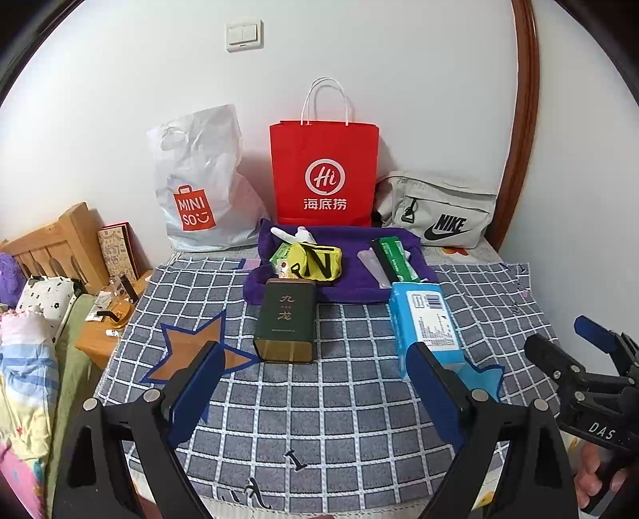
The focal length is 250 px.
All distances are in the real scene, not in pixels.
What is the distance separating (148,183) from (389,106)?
711mm

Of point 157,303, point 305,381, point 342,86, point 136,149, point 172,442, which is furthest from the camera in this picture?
point 136,149

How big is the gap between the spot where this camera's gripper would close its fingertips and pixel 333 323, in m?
0.276

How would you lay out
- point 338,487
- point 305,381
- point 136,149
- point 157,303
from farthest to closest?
point 136,149, point 157,303, point 305,381, point 338,487

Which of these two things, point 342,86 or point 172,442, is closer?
point 172,442

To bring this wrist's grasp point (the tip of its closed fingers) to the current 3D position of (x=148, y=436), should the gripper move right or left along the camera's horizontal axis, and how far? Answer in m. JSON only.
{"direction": "left", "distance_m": 0.049}

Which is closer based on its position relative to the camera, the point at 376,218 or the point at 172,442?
the point at 172,442

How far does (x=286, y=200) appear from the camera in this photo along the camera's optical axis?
0.539 meters

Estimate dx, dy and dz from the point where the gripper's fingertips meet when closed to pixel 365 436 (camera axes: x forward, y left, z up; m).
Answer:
(0.129, -0.063, -0.167)

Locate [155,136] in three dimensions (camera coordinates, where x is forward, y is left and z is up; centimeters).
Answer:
(35.2, 32.1, 28.1)

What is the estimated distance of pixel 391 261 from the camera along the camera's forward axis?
1.567ft

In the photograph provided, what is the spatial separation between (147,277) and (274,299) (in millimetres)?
618

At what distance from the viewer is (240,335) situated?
0.376 meters

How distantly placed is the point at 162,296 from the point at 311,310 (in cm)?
31.7

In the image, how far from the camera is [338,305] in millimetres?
432

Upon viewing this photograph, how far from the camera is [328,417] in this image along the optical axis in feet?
0.924

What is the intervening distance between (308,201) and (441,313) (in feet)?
1.204

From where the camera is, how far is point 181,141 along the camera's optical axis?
351 mm

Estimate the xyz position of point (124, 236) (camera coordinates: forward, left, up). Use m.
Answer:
(0.647, 0.658, 0.143)

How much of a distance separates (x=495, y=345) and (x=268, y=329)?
392mm

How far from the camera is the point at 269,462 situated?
23.2cm

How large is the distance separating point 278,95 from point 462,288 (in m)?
0.616

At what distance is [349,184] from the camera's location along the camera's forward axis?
1.668ft

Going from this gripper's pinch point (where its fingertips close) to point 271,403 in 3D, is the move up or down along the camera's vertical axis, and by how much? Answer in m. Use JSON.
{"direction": "down", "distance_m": 0.133}

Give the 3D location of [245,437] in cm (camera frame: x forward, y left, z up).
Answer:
(25.4, 9.0, -20.3)

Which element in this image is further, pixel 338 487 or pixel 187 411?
pixel 338 487

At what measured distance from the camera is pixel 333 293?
415 millimetres
